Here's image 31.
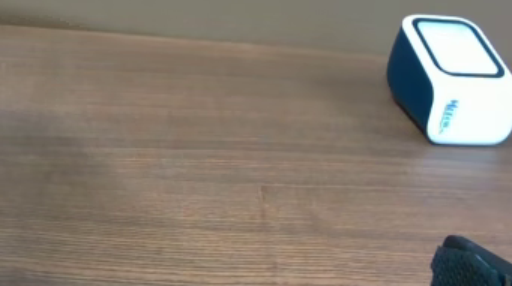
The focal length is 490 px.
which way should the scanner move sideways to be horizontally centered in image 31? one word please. Left.
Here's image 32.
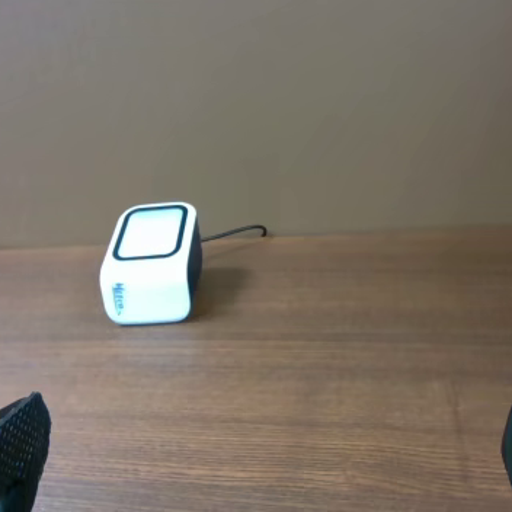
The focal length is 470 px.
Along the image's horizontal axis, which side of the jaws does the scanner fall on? Left.
